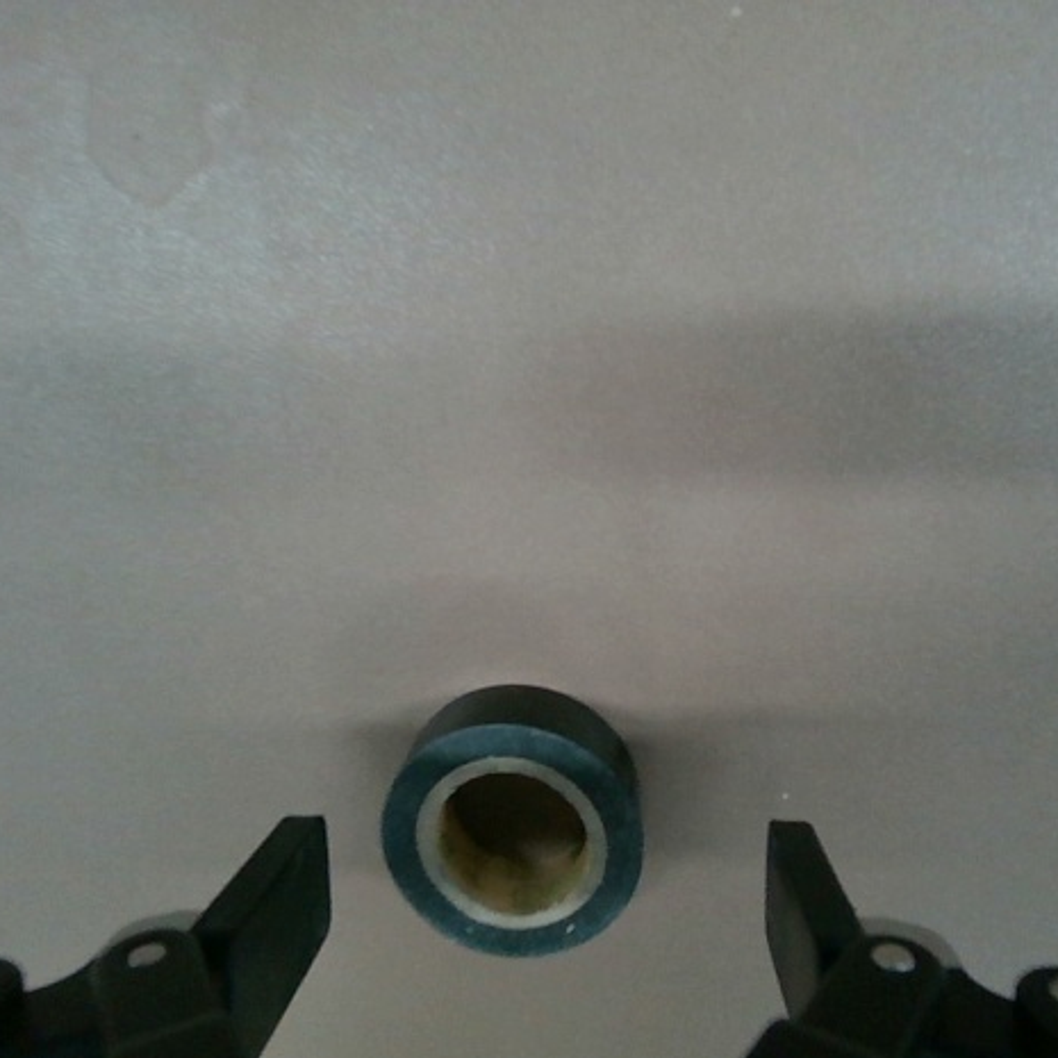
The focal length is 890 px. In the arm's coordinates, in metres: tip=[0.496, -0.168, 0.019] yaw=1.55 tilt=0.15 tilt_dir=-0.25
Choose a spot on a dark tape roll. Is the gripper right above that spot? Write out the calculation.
Dark tape roll: at (510, 817)
Where the gripper would land: (556, 818)
Error right in the image ≈ -0.010 m
Error up in the image ≈ 0.000 m
Image right, in the arm's axes = (cos(yaw), sin(yaw)) = (cos(1.55), sin(1.55)) = (0.021, 1.000)
Image up, in the arm's axes = (-sin(yaw), cos(yaw)) = (-1.000, 0.021)
Move = error right × image right + error up × image up = -0.010 × (0.021, 1.000) + 0.000 × (-1.000, 0.021) = (0.000, -0.010) m
Goal = tip + move = (0.496, -0.168) + (0.000, -0.010) = (0.496, -0.178) m
Distance to move = √(0.000² + (-0.010)²) = 0.010 m
Lined up (within 0.02 m)? 0.010 < 0.02, so yes
